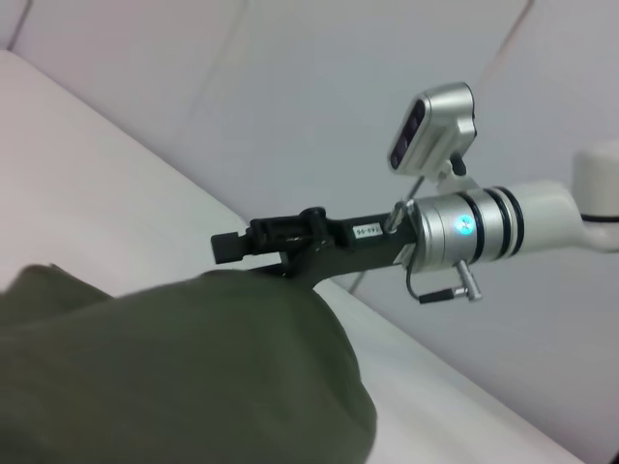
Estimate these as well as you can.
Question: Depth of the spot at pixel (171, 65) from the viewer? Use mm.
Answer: 982

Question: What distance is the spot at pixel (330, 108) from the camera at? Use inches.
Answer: 34.7

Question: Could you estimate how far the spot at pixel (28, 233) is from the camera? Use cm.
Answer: 46.7

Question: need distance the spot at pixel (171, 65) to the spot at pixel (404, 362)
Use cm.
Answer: 61.7

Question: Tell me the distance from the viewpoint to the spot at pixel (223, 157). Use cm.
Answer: 94.9

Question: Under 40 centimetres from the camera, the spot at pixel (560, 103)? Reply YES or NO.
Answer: NO.

